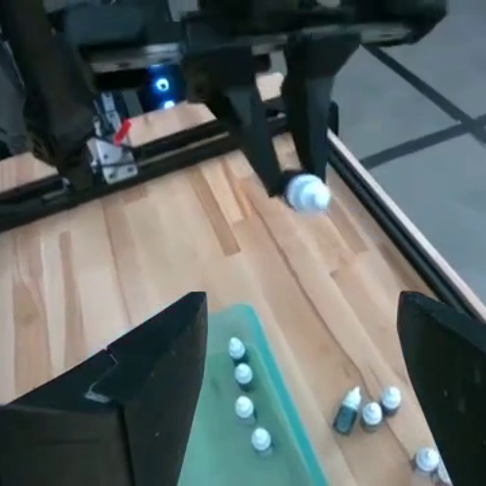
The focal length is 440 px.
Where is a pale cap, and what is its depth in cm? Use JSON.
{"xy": [308, 193], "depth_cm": 19.5}
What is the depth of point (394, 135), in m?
2.057
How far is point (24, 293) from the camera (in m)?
0.592
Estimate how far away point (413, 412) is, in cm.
44.2
